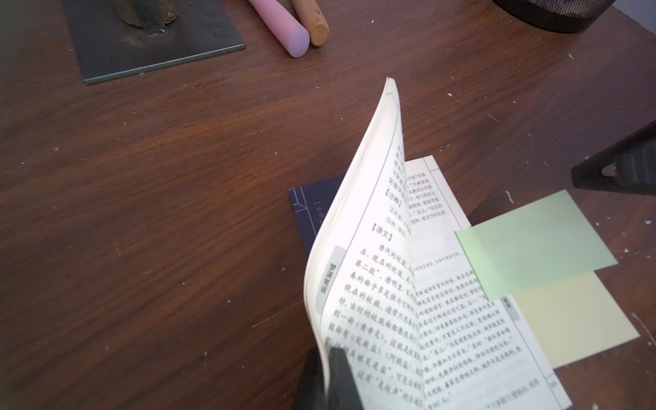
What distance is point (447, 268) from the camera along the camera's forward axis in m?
0.167

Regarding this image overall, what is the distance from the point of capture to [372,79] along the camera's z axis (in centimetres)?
23.8

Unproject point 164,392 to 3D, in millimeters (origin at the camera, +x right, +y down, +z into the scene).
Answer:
(-89, 91, 125)

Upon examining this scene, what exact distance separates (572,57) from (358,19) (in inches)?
11.12

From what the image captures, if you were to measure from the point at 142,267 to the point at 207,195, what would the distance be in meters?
0.058

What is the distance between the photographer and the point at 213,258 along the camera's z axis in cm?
15.3

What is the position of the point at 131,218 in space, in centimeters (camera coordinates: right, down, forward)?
(-13.5, 0.3, 15.8)

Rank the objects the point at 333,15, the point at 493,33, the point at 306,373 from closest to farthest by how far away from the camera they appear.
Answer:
1. the point at 306,373
2. the point at 333,15
3. the point at 493,33

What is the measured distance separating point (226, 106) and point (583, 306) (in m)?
0.318

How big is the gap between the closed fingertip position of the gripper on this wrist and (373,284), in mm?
31

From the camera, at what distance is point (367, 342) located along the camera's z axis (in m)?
0.098

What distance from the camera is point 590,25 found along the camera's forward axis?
327mm

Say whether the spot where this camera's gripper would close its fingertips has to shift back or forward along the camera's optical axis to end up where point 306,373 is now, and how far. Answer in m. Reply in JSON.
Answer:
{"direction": "back", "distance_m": 0.022}

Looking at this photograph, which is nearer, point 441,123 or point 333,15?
point 441,123

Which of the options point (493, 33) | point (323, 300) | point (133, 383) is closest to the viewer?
point (323, 300)

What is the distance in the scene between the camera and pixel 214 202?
0.168 m

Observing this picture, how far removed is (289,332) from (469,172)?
7.61 inches

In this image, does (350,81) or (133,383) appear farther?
(350,81)

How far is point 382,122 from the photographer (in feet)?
0.419

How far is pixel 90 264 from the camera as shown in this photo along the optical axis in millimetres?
144

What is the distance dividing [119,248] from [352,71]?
245mm

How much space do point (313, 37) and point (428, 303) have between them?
0.254m

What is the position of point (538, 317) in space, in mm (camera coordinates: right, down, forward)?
(149, 68, 161)

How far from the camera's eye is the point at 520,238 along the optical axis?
0.181m

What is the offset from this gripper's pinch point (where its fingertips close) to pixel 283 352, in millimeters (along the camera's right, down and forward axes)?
(-26, 27, 42)

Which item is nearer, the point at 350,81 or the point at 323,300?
the point at 323,300

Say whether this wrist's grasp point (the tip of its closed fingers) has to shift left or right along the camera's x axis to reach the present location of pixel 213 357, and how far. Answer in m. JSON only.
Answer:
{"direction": "left", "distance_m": 0.066}
